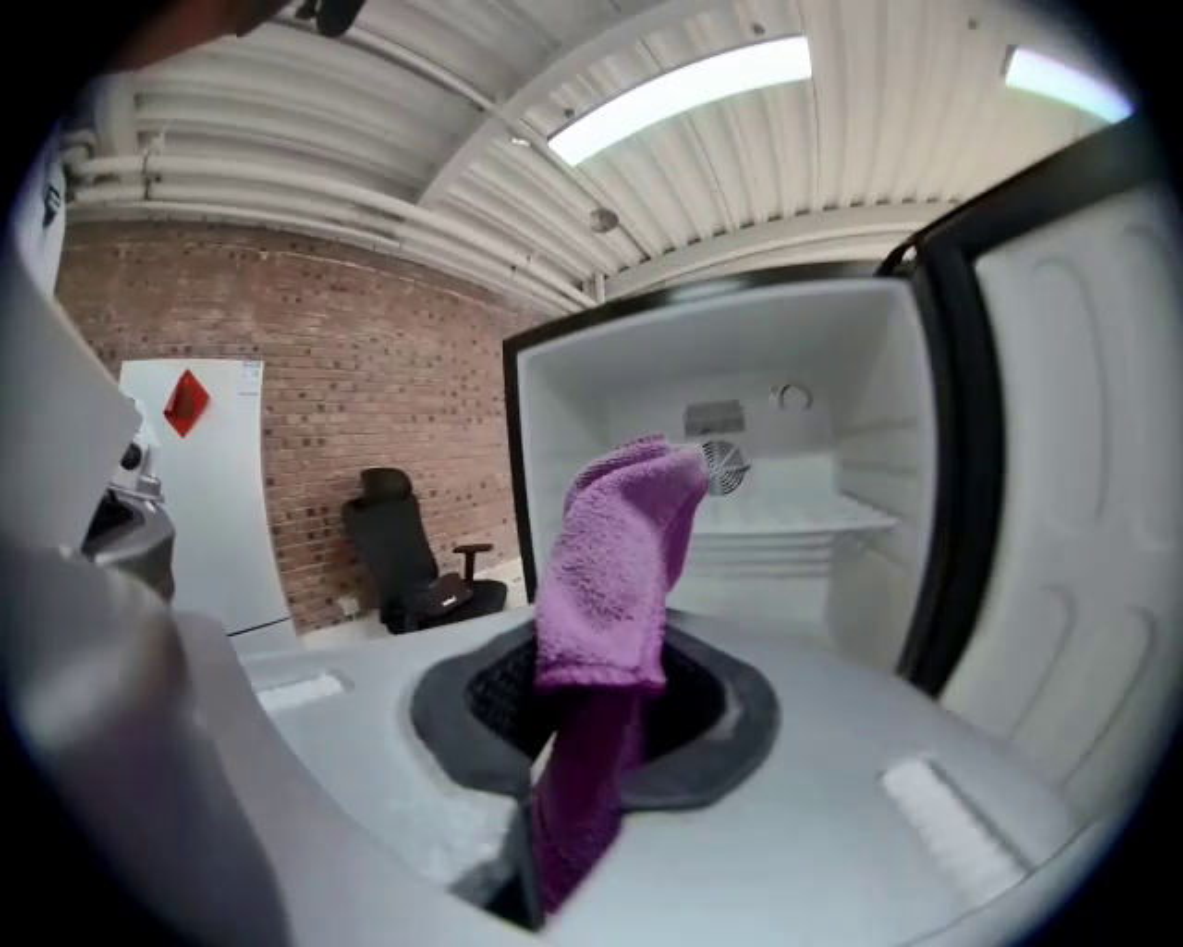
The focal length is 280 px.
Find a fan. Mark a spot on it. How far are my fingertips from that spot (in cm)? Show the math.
Where the fingertips would meet: at (582, 603), depth ≈ 10.7 cm
Fan: at (725, 461), depth ≈ 37.6 cm
Ahead = object depth - fingertip depth = 37.6 - 10.7 = 26.9 cm
Right of the fingertips ≈ 18.4 cm
Down from the fingertips ≈ -6.7 cm
Straight-line distance = √(ahead² + right² + down²) = √(26.9² + 18.4² + (-6.7)²) = 33.3 cm
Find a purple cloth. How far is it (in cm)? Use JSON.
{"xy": [618, 557], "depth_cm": 8.4}
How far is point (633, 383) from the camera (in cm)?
39.9
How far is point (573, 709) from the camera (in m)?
0.070
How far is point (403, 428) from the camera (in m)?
1.407
